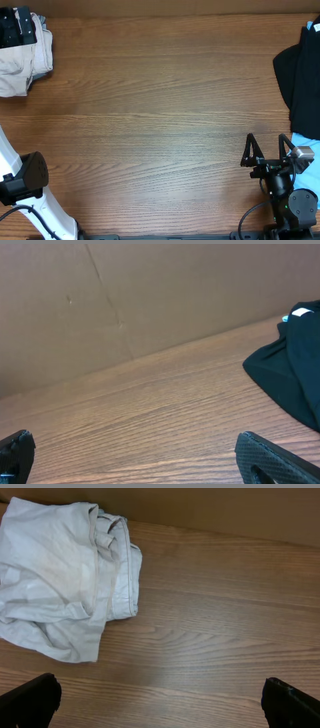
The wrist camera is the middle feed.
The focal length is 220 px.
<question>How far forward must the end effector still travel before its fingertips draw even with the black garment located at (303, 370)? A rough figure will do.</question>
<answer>22 cm</answer>
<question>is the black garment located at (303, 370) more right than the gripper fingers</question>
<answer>yes</answer>
